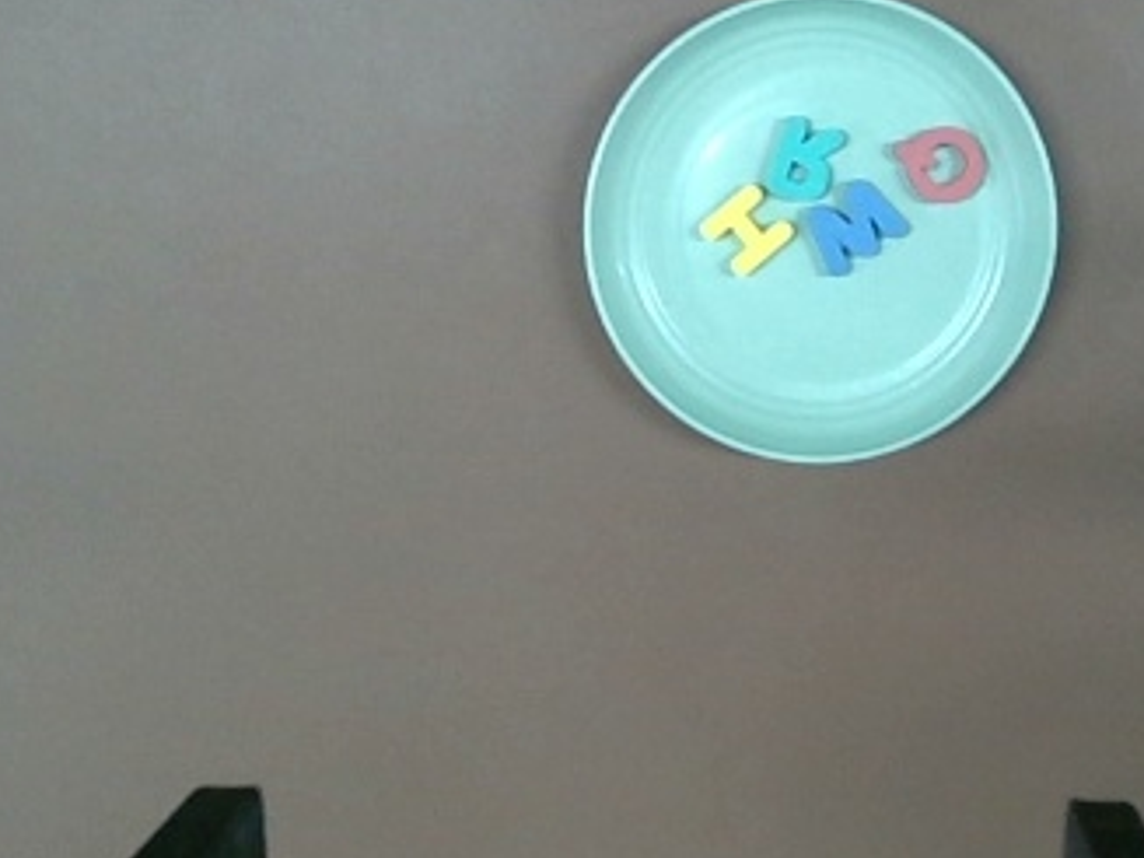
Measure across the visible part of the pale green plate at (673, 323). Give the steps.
Real size ≈ 20.0 cm
Edge pixels: (582, 227), (1058, 227)
Size in the image = 1058 − 582 = 476 px
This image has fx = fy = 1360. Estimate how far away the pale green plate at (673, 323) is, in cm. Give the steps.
Distance = focal length × real size / size in the image = 1360 × 20.0 / 476 = 57.1 cm
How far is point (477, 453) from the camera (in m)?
0.616
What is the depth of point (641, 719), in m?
0.639
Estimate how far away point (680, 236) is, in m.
0.592
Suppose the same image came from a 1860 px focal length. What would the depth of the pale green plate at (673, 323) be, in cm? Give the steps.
Distance = focal length × real size / size in the image = 1860 × 20.0 / 476 = 78.2 cm
